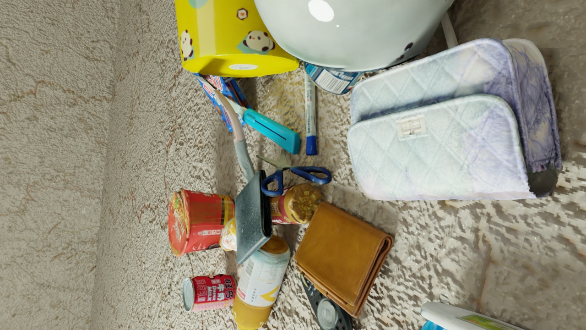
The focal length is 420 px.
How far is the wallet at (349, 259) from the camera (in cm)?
53.5
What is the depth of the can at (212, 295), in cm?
83.2
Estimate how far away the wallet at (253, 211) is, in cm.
65.0
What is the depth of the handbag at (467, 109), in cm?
39.8
